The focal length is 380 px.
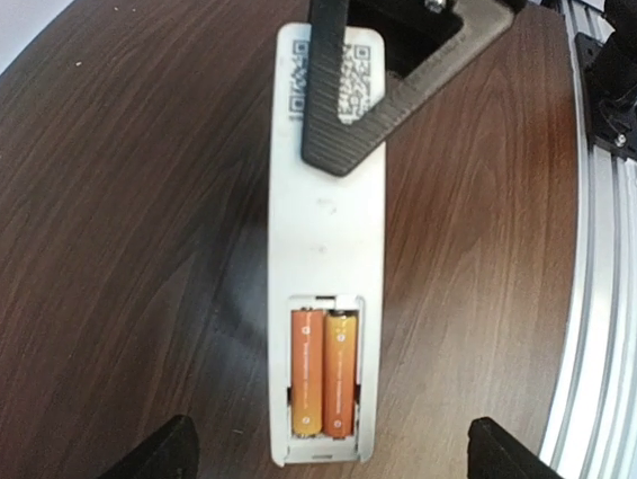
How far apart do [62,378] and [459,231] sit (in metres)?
0.31

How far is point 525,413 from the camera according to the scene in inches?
8.10

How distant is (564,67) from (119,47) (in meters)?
0.51

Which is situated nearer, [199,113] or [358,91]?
[358,91]

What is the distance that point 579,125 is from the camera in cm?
30.1

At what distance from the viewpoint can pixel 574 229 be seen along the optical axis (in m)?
0.26

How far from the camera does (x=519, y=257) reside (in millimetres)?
249

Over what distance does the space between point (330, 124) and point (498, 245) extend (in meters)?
0.20

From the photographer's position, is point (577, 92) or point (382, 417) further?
point (577, 92)

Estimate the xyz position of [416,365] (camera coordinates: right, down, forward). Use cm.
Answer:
(6.1, 7.9, 22.3)

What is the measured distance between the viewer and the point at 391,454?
201 mm

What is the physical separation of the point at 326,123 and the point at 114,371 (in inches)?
8.72

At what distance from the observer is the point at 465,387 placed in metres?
0.22

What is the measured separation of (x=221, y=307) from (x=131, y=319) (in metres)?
0.07

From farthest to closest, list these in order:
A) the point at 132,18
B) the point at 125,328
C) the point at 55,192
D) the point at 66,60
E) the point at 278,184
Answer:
the point at 132,18 → the point at 66,60 → the point at 55,192 → the point at 125,328 → the point at 278,184

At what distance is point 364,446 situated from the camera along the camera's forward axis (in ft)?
0.38

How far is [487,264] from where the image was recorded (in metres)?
0.25

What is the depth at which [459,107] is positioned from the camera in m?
0.31

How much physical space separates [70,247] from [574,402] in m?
0.40

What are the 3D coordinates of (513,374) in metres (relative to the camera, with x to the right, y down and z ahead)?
(0.128, 0.089, 0.217)

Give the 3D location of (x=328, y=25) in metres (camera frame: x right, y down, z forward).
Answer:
(0.003, -0.063, 0.100)

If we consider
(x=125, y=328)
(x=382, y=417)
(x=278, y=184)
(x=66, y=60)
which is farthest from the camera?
(x=66, y=60)

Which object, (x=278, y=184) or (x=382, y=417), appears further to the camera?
(x=382, y=417)
